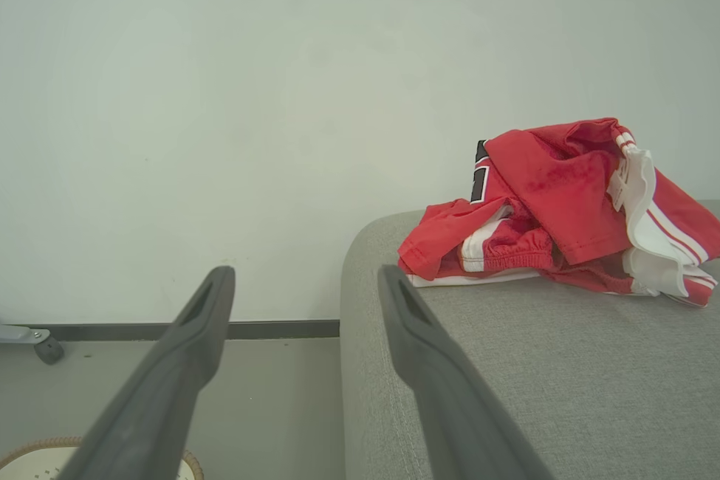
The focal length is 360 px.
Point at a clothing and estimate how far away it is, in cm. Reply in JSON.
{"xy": [563, 208], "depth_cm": 33.1}
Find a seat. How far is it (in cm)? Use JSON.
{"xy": [585, 371], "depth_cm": 28.2}
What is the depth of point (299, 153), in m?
0.619
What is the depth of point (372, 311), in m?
0.415
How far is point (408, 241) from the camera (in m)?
0.411
